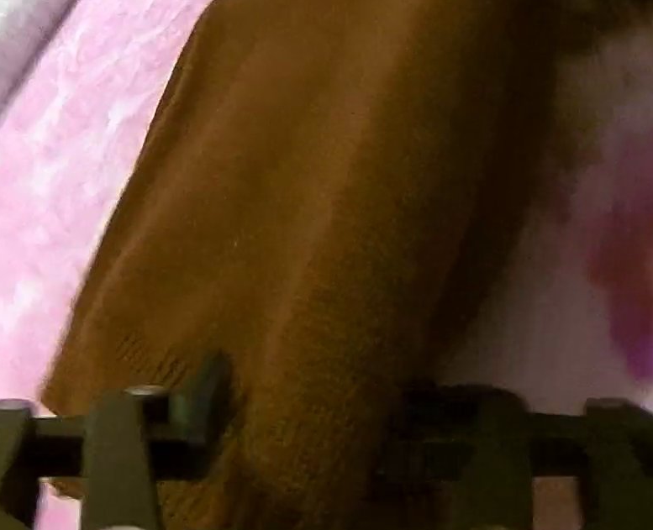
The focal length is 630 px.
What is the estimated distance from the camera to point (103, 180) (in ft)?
1.244

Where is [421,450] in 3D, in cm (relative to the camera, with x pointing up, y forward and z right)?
(-2.9, 9.3, 1.5)

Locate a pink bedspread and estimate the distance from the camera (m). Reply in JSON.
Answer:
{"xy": [23, 179], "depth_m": 0.505}

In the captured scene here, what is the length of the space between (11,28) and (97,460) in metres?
0.819

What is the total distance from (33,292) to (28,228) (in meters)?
0.084

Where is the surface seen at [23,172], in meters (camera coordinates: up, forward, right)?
(0.080, 0.521, -0.277)

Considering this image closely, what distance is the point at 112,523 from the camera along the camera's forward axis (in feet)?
0.214

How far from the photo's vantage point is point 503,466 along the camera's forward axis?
0.258 feet

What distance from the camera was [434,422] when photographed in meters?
0.098

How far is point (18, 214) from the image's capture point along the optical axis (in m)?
0.473

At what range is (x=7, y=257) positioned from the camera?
17.37 inches

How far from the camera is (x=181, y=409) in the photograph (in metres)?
0.101

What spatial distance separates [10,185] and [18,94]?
0.225 metres

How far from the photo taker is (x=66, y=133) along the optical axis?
0.483 metres

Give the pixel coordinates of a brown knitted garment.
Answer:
(318, 145)
